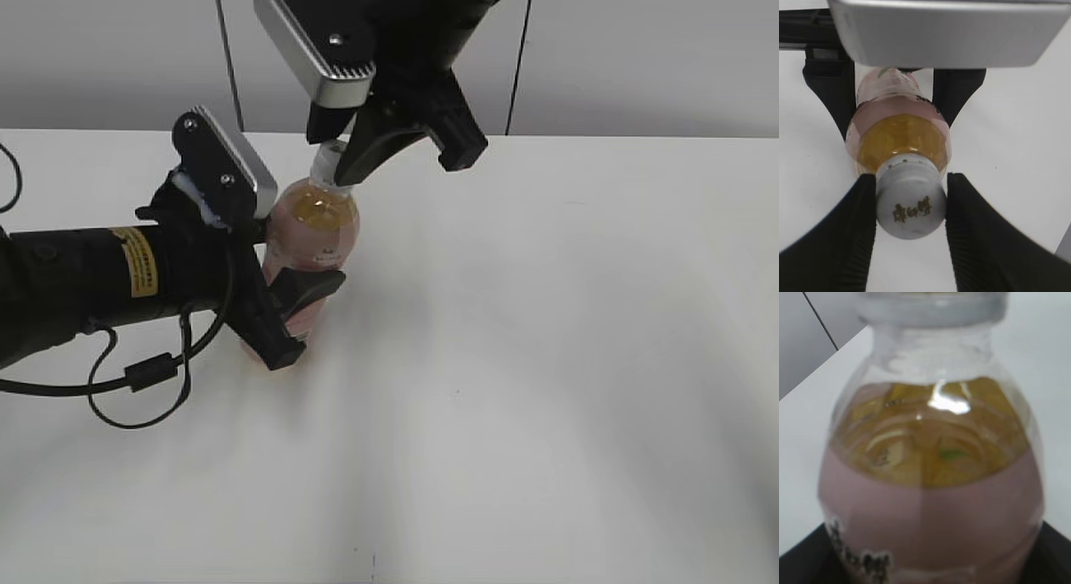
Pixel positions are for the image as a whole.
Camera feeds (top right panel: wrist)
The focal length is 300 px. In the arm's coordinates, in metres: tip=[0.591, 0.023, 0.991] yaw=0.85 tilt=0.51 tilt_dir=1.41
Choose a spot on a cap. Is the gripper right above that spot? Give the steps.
Cap: at (911, 204)
Spot straight below the gripper: (912, 197)
Offset right in the picture ≈ -0.005 m
Offset up in the picture ≈ 0.001 m
Picture right, in the arm's axes = (cos(yaw), sin(yaw)) = (cos(0.85), sin(0.85)) = (0.660, 0.751)
Picture up, in the arm's axes = (-sin(yaw), cos(yaw)) = (-0.751, 0.660)
Move = offset right × picture right + offset up × picture up = -0.005 × (0.660, 0.751) + 0.001 × (-0.751, 0.660) = (-0.004, -0.003) m
New position = tip + move = (0.591, 0.023) + (-0.004, -0.003) = (0.587, 0.020) m
Distance to move = √((-0.004)² + (-0.003)²) = 0.005 m
Lined up (within 0.02 m)? 0.005 < 0.02, so yes
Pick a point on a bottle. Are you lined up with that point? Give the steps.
Bottle: at (899, 137)
Spot straight below the gripper: (912, 197)
Offset right in the picture ≈ 0.001 m
Offset up in the picture ≈ 0.023 m
Picture right, in the arm's axes = (cos(yaw), sin(yaw)) = (cos(0.85), sin(0.85)) = (0.660, 0.751)
Picture up, in the arm's axes = (-sin(yaw), cos(yaw)) = (-0.751, 0.660)
Move = offset right × picture right + offset up × picture up = 0.001 × (0.660, 0.751) + 0.023 × (-0.751, 0.660) = (-0.017, 0.016) m
New position = tip + move = (0.591, 0.023) + (-0.017, 0.016) = (0.574, 0.039) m
Distance to move = √((-0.017)² + 0.016²) = 0.023 m
Lined up (within 0.02 m)? 0.023 ≥ 0.02, so no
